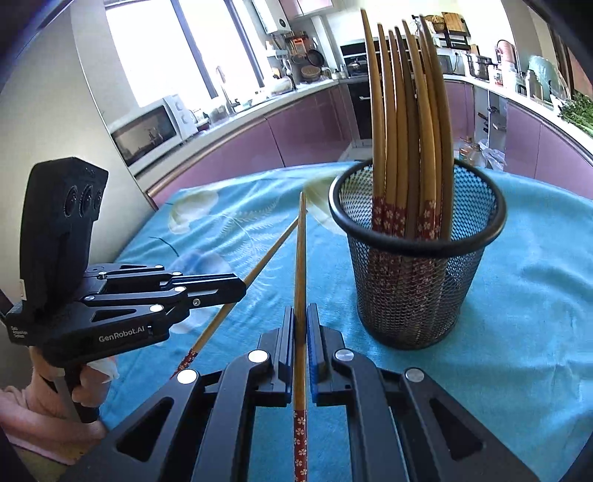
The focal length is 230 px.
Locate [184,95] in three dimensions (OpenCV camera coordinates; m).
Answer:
(-0.790, -1.127, 1.145)

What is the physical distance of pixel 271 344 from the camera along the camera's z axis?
0.293 feet

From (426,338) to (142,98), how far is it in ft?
5.320

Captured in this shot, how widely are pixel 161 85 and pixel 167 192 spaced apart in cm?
108.7

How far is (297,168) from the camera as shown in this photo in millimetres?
338

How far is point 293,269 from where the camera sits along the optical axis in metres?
0.213

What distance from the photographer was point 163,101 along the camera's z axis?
65.2 cm

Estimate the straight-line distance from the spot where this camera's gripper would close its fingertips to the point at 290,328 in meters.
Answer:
0.030

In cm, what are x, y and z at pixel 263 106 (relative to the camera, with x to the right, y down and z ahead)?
(-17.1, -73.8, 93.7)

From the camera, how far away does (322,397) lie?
66mm

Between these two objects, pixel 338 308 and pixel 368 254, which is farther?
pixel 338 308

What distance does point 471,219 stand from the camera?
9.6 centimetres

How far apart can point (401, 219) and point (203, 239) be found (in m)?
0.264

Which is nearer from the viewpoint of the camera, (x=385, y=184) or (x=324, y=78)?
(x=385, y=184)

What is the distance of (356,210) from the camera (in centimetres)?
12.5

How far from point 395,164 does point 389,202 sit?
0.91 inches

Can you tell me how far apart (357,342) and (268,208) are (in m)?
0.214

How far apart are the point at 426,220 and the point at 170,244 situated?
0.351m

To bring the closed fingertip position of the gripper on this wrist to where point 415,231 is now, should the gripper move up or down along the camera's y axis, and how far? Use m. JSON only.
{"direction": "up", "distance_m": 0.051}

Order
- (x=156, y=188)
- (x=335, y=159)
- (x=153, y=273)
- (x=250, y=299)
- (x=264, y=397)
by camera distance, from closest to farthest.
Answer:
(x=264, y=397) → (x=153, y=273) → (x=250, y=299) → (x=156, y=188) → (x=335, y=159)

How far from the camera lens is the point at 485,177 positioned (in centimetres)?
8.2

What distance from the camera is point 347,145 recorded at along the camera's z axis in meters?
2.080

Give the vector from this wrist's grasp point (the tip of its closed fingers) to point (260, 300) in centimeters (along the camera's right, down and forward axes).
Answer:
(-3.4, 0.2, 6.9)

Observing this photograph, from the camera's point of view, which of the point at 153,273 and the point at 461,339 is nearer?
the point at 461,339

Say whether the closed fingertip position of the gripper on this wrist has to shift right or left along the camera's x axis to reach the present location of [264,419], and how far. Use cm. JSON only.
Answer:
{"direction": "left", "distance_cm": 2.4}

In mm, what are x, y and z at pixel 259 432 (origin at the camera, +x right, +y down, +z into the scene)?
(-25, 115, 115)

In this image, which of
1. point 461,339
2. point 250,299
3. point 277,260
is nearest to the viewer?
point 461,339
